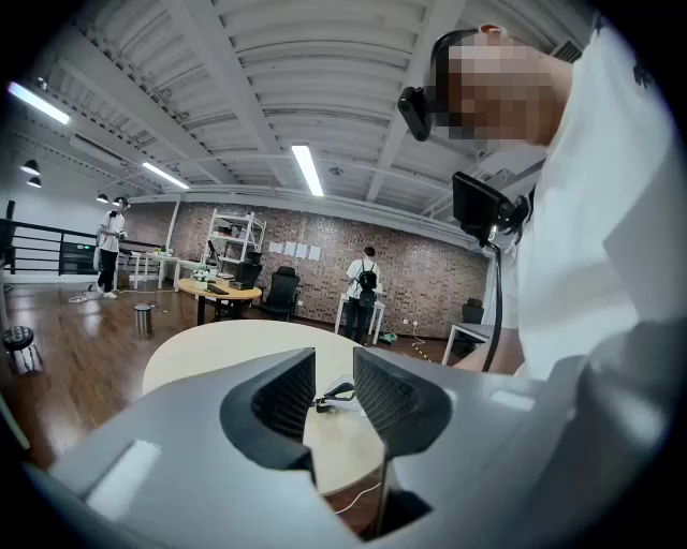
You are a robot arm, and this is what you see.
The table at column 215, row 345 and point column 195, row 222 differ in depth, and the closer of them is the table at column 215, row 345.
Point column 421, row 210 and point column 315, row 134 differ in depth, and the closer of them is point column 315, row 134.
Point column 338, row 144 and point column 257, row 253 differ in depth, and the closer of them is point column 338, row 144.
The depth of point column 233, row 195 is 254 cm.
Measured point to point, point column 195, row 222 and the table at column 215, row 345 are 354 cm apart.
